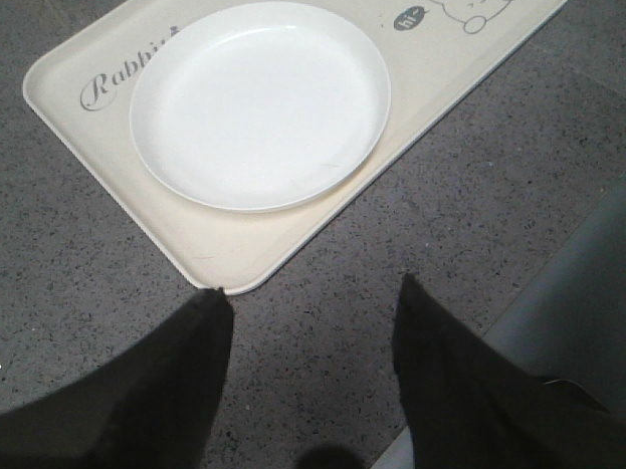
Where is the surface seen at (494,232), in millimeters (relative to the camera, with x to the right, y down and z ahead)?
(112, -1, 306)

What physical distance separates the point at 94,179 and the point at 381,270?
8.36 inches

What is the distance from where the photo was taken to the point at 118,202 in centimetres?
32.6

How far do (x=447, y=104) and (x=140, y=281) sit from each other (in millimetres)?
239

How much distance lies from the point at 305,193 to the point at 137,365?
0.249m

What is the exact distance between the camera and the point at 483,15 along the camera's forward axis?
0.383m

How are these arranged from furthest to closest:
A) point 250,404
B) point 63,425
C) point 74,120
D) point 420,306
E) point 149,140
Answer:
point 74,120
point 149,140
point 250,404
point 420,306
point 63,425

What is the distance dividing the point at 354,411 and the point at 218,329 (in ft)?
0.587

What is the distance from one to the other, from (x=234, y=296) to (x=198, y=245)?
0.044 m

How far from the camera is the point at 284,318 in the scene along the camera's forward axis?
0.295 metres

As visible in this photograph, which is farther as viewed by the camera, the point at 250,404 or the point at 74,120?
the point at 74,120

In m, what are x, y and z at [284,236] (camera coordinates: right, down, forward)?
(-0.018, 0.001, 0.316)

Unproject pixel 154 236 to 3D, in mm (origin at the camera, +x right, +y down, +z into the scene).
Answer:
(-101, 1, 314)

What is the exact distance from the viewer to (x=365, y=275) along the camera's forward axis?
0.302 m

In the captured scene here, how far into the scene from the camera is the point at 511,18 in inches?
14.93

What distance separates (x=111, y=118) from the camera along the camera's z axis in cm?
37.3

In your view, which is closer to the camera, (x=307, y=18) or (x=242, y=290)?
(x=242, y=290)

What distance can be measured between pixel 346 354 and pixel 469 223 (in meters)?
0.113

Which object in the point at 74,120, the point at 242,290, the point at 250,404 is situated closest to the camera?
the point at 250,404

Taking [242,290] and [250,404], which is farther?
[242,290]

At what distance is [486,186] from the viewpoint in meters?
0.320

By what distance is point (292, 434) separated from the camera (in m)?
0.268

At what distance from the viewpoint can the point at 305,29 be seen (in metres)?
0.381
